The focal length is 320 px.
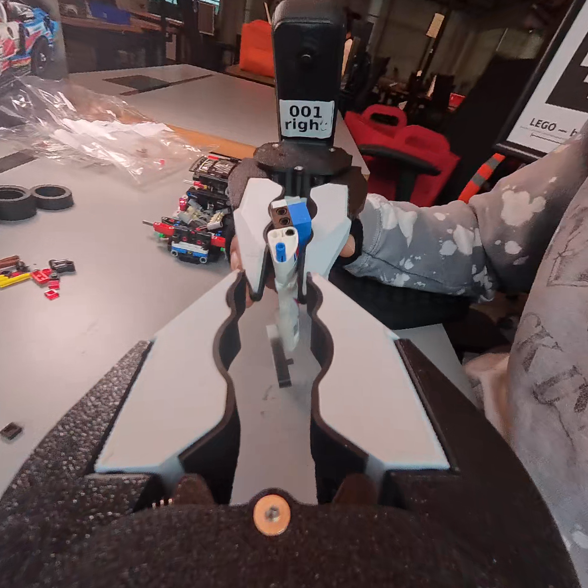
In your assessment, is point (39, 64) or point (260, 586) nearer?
point (260, 586)

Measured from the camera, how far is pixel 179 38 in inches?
160.74

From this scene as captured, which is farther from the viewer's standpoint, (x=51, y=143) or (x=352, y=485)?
(x=51, y=143)

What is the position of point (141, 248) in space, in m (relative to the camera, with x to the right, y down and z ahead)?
(-0.172, -0.050, 0.359)

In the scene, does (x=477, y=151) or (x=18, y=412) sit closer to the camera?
(x=18, y=412)

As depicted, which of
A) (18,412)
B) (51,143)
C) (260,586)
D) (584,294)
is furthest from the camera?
(51,143)

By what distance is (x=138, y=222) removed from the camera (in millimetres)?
402

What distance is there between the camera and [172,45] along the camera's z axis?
411.1 centimetres

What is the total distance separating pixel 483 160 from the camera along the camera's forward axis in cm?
97.9

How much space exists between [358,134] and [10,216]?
3.345 ft

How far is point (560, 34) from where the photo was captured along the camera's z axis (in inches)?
22.22

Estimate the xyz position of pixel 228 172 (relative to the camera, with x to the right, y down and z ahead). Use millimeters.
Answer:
(-84, -155, 418)

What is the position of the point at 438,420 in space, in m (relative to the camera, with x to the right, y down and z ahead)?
(0.032, 0.028, 0.072)

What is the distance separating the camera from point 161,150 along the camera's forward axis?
555mm

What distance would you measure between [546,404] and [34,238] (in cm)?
47.0

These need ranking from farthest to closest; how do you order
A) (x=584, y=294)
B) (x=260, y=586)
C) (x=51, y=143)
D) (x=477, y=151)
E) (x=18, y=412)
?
(x=477, y=151) > (x=51, y=143) > (x=584, y=294) > (x=18, y=412) > (x=260, y=586)

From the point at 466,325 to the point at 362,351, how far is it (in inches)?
18.62

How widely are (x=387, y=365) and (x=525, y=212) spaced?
33.2 cm

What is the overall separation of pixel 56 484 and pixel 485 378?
0.336 meters

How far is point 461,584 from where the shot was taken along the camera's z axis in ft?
0.142

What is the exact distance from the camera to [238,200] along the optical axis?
20.3 cm

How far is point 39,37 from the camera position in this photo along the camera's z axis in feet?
1.665

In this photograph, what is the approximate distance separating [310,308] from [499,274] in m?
0.329
